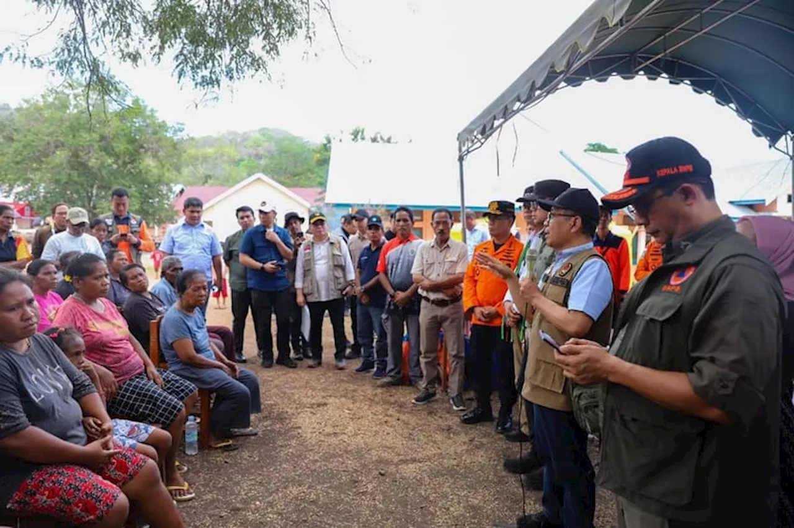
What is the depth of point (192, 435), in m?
4.203
